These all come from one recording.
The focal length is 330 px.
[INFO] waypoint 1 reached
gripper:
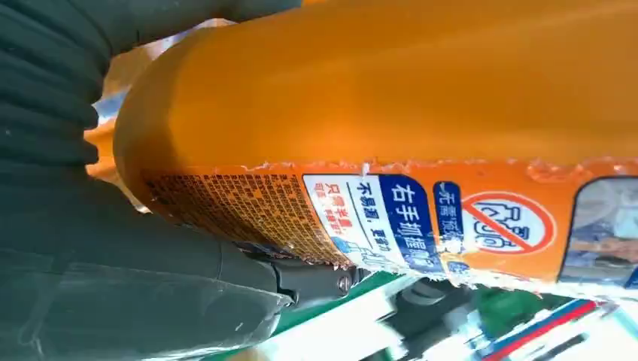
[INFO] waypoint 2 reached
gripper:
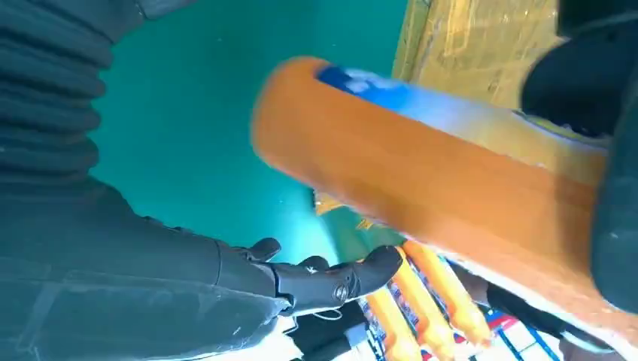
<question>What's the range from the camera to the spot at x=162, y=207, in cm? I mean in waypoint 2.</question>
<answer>39.8 cm</answer>
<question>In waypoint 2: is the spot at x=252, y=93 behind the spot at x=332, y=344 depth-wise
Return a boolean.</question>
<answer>false</answer>
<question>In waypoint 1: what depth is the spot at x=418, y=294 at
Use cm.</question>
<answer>70.5 cm</answer>
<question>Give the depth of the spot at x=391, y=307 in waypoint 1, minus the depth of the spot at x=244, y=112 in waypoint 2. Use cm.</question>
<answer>38.1 cm</answer>
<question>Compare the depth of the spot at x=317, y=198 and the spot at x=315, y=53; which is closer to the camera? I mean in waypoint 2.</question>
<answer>the spot at x=315, y=53</answer>
